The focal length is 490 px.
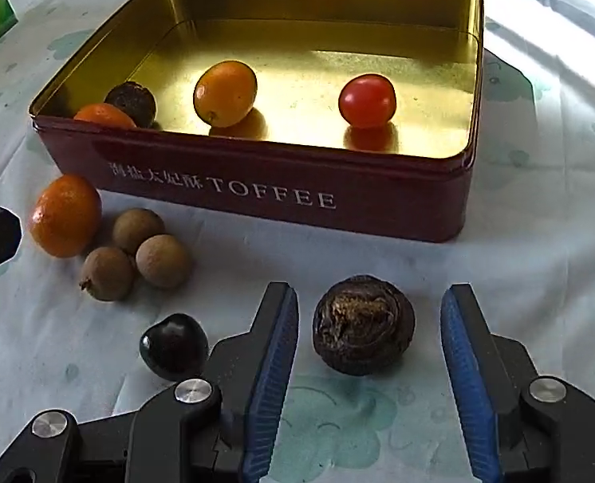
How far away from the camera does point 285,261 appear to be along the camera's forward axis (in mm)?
220

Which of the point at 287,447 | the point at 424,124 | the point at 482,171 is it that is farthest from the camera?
the point at 424,124

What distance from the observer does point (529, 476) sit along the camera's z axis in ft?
0.212

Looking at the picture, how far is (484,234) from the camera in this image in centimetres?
20.9

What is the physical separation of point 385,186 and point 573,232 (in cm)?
9.4

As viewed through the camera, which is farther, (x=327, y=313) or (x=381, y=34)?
(x=381, y=34)

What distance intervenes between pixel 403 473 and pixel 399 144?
16.3 centimetres

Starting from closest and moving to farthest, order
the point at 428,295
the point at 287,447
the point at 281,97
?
the point at 287,447 < the point at 428,295 < the point at 281,97

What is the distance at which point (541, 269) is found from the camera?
194 millimetres

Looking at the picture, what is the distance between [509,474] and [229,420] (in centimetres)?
4.5

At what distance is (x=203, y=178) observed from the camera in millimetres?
223

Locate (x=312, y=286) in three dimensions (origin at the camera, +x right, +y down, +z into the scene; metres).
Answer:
(0.006, 0.019, 0.210)

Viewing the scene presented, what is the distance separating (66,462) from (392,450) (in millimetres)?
128

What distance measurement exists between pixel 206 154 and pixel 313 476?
5.40 inches

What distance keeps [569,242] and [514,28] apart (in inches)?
7.28

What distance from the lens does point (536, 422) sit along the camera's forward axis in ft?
0.235

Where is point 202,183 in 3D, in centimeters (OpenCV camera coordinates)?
(-4.5, -2.6, 22.7)

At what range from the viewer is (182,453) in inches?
2.70

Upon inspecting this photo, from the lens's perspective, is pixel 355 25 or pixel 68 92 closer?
pixel 68 92

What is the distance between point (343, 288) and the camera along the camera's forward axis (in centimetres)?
18.2

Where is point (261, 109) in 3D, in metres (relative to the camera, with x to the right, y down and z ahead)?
(-0.022, -0.077, 0.283)

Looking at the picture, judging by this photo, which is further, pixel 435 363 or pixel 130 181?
pixel 130 181

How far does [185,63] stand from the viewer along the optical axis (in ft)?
1.068
